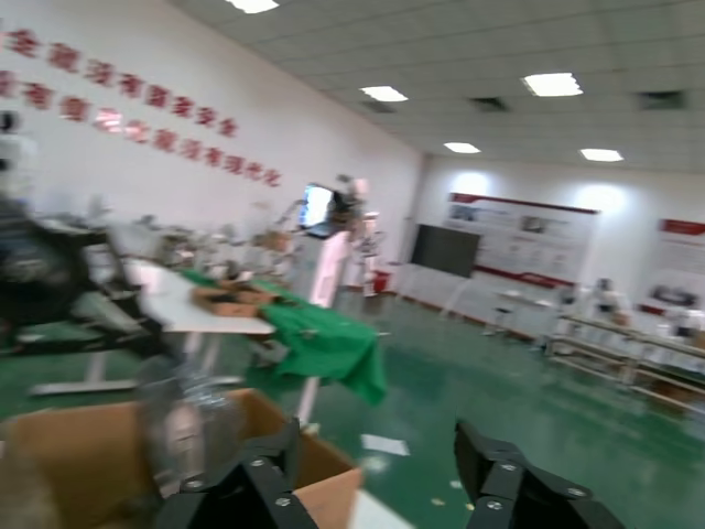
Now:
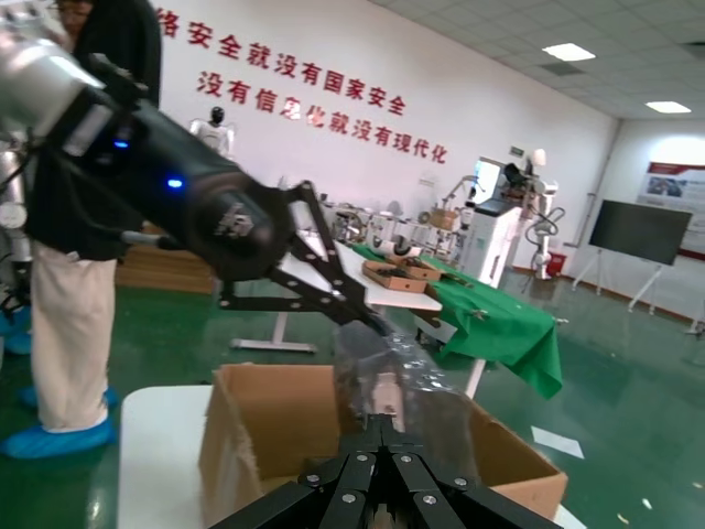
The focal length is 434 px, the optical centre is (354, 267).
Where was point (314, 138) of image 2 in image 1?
[135, 154]
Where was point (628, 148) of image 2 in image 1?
[434, 180]
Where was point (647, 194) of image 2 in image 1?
[449, 219]
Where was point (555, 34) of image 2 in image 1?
[372, 76]
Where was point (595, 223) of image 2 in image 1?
[413, 243]
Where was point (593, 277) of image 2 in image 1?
[413, 291]
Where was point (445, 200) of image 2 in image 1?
[278, 222]
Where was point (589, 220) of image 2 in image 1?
[407, 242]
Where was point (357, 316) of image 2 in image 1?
[160, 351]
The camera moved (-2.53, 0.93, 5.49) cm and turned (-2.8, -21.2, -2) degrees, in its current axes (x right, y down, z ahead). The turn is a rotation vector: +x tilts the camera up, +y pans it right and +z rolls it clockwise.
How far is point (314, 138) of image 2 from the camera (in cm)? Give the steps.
Match in image 1: (135, 154)
Lens distortion: small
Corrected for the turn = (135, 154) rotated by (2.8, 21.2, 2) degrees = (314, 139)
Shift in y = 139 − 138 = 1 px, too small to triangulate
Estimated depth ≈ 590.9 cm
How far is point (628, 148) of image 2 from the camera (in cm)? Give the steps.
Match in image 1: (434, 180)
Lens distortion: small
Corrected for the turn = (434, 180) rotated by (2.8, 21.2, 2) degrees = (628, 148)
Shift in x = 628 − 628 = 0 px, too small to triangulate
Estimated depth ≈ 679.1 cm
